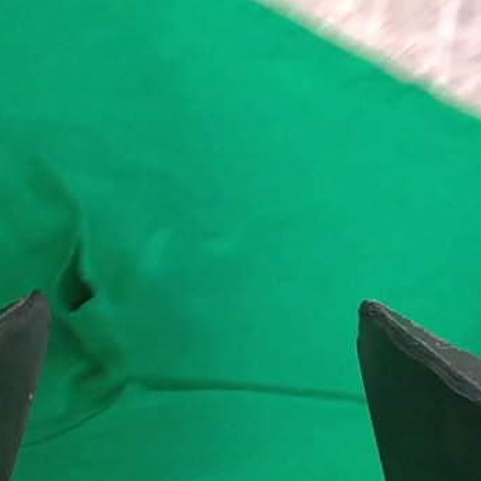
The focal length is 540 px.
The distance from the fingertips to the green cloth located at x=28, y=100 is 14cm.
